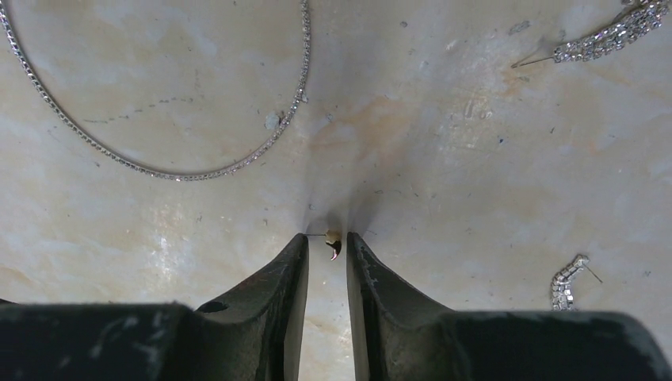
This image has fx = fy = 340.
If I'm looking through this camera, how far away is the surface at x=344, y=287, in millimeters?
around 166mm
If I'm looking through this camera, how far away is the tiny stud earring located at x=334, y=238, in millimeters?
around 148mm
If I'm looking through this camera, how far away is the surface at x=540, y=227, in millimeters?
around 137mm
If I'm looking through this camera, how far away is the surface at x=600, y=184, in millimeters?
around 125mm
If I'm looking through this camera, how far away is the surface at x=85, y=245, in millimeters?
around 172mm
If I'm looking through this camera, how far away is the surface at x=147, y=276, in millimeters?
around 178mm
